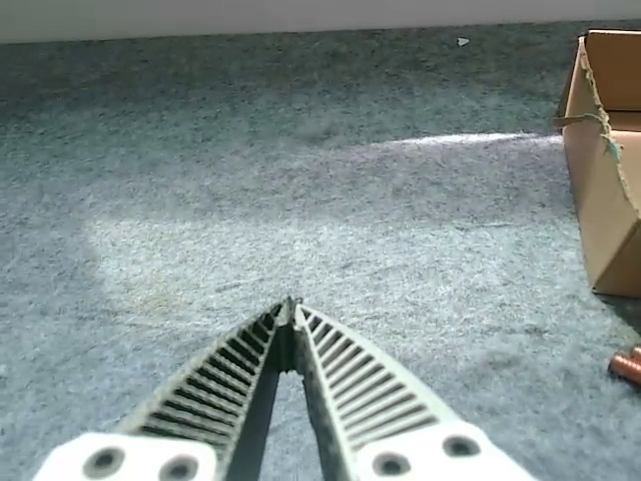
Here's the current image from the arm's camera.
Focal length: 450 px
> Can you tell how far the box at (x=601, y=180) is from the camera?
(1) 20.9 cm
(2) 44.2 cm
(1) 20.9 cm
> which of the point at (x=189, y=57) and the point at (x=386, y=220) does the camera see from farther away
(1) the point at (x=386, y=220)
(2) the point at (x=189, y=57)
(2) the point at (x=189, y=57)
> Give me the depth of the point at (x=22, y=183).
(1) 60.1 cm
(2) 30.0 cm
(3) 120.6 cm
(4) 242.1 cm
(2) 30.0 cm
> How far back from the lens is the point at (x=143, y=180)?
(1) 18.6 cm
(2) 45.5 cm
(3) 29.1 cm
(3) 29.1 cm
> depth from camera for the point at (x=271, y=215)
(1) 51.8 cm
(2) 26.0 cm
(2) 26.0 cm
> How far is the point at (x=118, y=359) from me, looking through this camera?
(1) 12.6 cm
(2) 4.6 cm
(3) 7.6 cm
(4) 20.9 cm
(4) 20.9 cm
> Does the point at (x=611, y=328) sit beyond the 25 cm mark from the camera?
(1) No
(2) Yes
(1) No
